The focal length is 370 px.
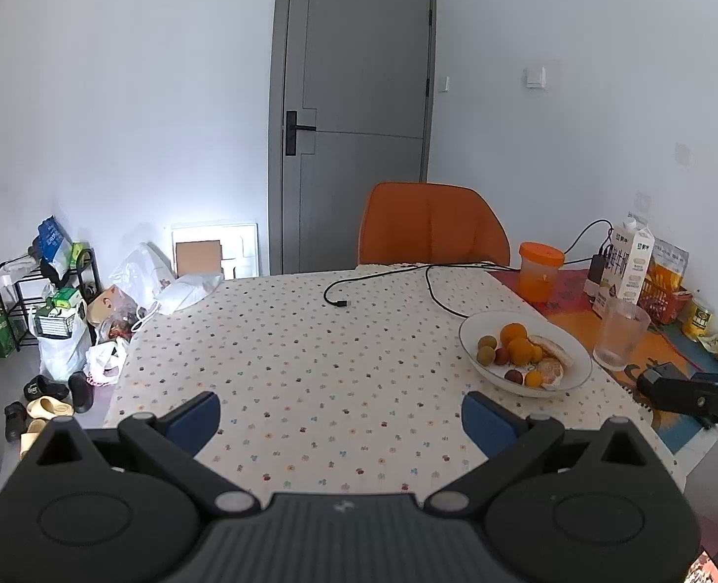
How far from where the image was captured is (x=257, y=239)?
6.139ft

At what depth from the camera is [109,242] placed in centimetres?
162.0

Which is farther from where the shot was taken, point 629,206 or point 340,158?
point 340,158

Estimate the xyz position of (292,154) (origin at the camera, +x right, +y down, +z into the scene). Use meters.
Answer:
(-0.333, -0.699, 1.753)

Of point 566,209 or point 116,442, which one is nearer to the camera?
point 116,442

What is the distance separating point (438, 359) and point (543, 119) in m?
1.11

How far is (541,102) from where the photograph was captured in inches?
43.55

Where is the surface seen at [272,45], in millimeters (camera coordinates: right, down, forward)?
(-410, -1222, 1479)

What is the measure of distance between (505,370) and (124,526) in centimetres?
49.7

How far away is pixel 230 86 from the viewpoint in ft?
4.99

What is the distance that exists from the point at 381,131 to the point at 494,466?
1.99 meters

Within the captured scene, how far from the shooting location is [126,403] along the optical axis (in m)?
0.36

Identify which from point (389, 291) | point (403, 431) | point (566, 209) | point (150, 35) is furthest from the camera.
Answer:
point (150, 35)

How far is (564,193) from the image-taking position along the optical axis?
1090 millimetres

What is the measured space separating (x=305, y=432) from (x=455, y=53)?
189.4 cm

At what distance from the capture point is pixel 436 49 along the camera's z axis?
169.1 cm

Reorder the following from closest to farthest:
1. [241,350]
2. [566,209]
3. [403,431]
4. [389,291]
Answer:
[403,431] → [241,350] → [389,291] → [566,209]

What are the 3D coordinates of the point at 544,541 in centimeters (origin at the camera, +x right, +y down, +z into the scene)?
(3.1, 4.0, 4.4)

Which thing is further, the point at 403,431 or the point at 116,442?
the point at 403,431

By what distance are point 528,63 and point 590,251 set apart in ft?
2.50

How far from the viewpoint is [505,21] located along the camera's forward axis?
1.15m

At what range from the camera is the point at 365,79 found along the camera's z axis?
1.69 meters

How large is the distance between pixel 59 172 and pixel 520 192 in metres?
2.20
